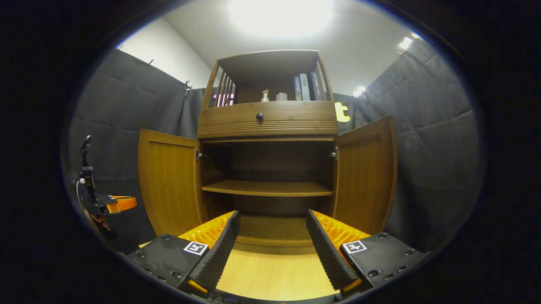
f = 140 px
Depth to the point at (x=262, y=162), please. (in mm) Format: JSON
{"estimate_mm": 856}
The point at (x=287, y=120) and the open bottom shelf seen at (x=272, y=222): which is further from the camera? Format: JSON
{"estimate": "open bottom shelf seen at (x=272, y=222)"}
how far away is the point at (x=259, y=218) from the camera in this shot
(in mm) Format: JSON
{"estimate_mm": 807}
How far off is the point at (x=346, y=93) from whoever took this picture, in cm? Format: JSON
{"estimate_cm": 138}
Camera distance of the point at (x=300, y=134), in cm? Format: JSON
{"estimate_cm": 46}
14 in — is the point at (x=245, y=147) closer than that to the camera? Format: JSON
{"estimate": false}
